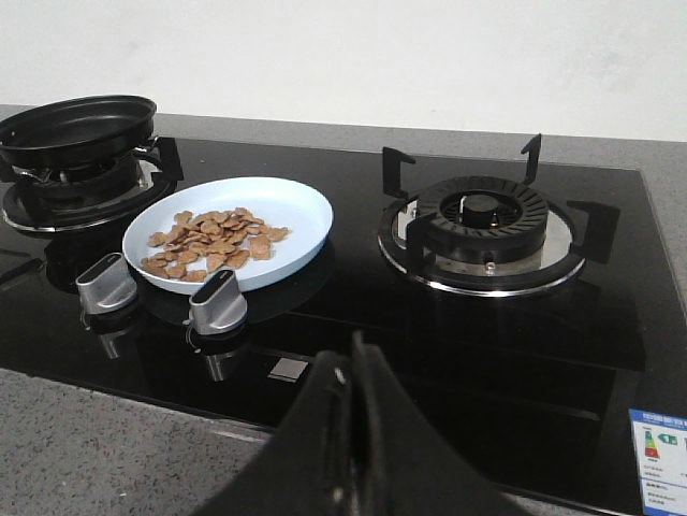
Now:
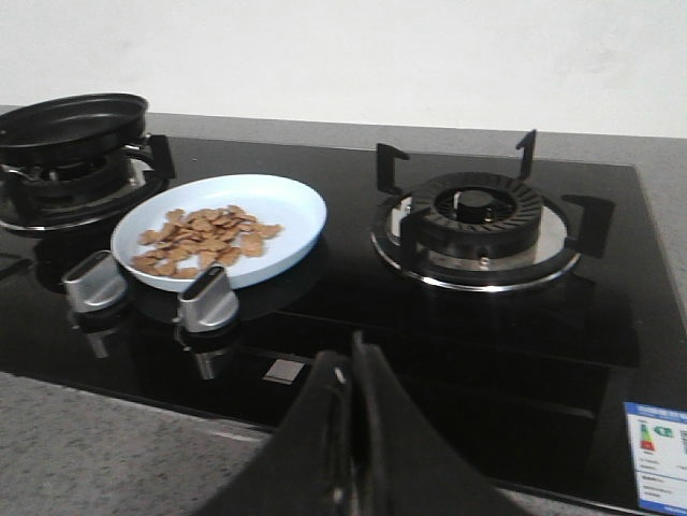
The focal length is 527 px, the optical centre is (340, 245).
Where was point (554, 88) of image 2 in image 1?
[559, 92]
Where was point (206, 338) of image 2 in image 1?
[216, 340]
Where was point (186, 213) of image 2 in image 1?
[194, 215]
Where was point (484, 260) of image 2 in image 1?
[490, 265]
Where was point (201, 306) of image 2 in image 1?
[211, 309]
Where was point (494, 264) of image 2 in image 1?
[500, 269]
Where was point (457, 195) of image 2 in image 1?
[463, 199]
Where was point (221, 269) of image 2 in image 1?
[230, 272]
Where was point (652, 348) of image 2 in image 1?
[656, 354]
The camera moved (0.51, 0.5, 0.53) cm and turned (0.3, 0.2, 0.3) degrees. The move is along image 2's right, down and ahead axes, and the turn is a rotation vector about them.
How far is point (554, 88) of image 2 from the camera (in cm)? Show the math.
In image 1: (559, 92)
Lens distortion: small
Without the rotation = (559, 92) rotated by (-0.3, -0.2, -0.3) degrees = (556, 94)
Parallax in y = 94 − 88 = 6 px, too small to triangulate
Depth by eye ≈ 65.3 cm
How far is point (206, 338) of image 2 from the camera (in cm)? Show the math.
In image 1: (216, 340)
Lens distortion: small
Without the rotation = (216, 340) rotated by (-0.3, -0.2, -0.3) degrees = (214, 344)
Parallax in x = 214 − 206 = 8 px, too small to triangulate
Depth by eye ≈ 36.9 cm
